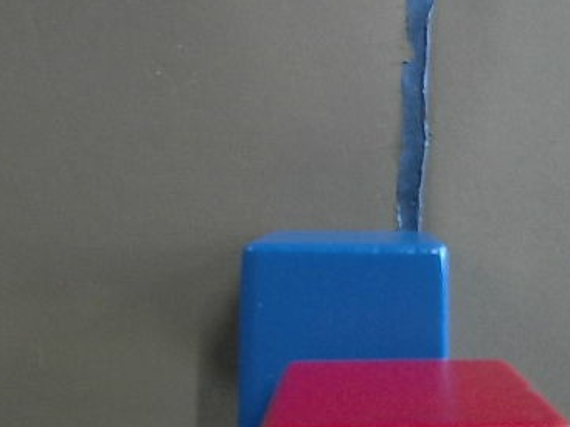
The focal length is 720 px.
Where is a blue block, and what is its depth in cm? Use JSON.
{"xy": [325, 295], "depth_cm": 17.3}
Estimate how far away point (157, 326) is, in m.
0.219
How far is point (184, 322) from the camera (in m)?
0.219
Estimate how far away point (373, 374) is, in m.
0.154
